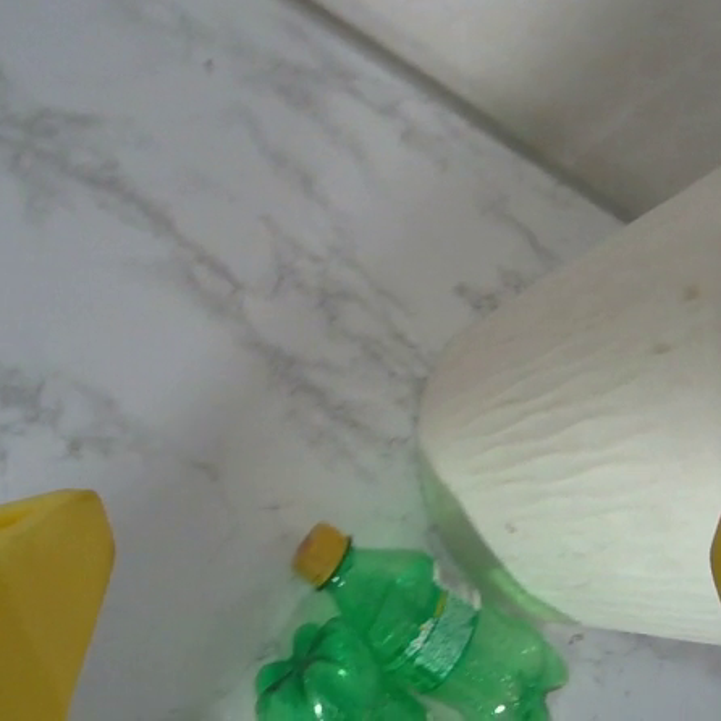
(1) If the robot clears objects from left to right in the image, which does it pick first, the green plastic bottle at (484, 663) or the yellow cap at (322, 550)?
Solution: the yellow cap
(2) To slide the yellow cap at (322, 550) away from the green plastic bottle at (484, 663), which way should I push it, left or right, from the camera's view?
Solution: left
